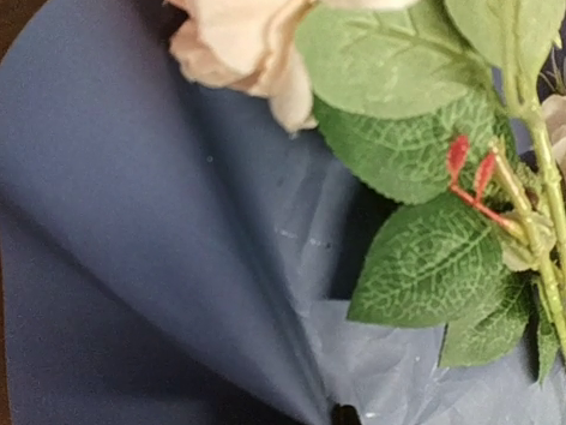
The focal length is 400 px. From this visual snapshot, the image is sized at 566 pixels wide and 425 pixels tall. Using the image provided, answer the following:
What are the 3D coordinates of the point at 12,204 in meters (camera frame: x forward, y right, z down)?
(0.067, -0.053, -0.002)

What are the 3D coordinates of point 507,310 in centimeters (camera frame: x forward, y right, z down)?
(10.5, 6.6, 2.9)

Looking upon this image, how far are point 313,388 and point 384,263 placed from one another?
3.3cm

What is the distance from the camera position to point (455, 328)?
0.338ft

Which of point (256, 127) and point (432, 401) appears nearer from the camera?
point (256, 127)

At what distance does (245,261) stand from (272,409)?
0.115ft

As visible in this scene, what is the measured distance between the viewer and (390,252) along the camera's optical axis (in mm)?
85

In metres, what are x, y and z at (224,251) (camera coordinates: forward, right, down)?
(0.078, -0.011, 0.008)

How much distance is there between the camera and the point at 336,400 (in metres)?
0.093

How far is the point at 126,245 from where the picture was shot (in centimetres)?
7.2

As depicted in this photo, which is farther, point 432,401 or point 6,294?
point 432,401

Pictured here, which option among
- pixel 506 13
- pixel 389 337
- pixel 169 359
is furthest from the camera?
pixel 389 337

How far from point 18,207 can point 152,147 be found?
0.030m

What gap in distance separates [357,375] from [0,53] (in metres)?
0.110

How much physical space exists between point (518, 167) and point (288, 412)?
0.255 ft

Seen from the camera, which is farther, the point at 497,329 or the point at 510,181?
the point at 497,329

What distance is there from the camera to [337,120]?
0.071 meters

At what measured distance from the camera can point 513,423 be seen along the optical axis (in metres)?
0.120

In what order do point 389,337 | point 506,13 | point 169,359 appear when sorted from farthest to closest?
point 389,337
point 169,359
point 506,13

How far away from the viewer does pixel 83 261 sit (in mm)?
71

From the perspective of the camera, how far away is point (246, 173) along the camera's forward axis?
0.274 ft

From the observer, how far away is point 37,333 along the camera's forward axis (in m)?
0.070

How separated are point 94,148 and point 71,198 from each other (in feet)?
0.033
